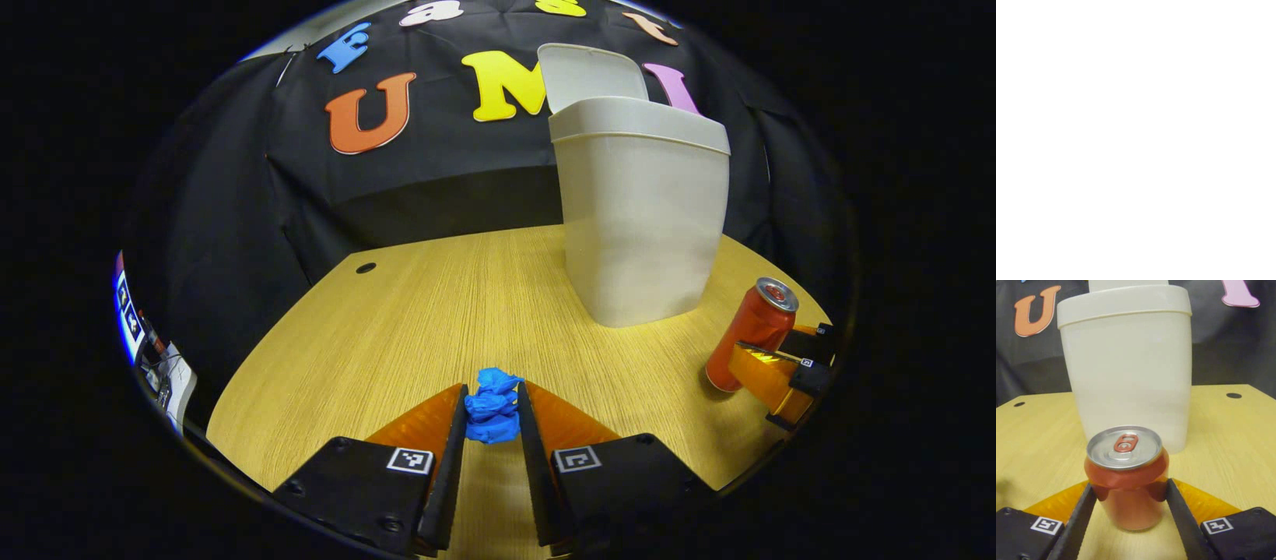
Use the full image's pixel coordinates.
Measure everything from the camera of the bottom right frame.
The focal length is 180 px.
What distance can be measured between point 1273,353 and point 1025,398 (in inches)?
45.49

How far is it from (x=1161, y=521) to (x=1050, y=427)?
1.225 ft

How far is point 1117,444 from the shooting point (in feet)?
0.421

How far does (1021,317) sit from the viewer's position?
60.3cm

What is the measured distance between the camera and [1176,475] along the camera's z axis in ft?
0.820

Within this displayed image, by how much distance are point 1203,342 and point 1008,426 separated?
2.527 feet

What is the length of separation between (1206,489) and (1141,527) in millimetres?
116

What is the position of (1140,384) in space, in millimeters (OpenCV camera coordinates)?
(6, -57, 238)

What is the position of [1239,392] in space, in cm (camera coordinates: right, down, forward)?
(38.5, -10.8, 54.4)

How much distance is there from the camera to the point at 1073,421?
1.448 feet

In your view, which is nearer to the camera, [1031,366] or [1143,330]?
[1143,330]

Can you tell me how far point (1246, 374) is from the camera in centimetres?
58.0

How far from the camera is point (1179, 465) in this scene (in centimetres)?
27.0

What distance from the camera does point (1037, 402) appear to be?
62.7cm

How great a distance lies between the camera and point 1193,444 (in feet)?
1.034

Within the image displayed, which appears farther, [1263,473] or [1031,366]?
[1031,366]

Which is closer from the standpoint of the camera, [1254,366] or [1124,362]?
[1124,362]
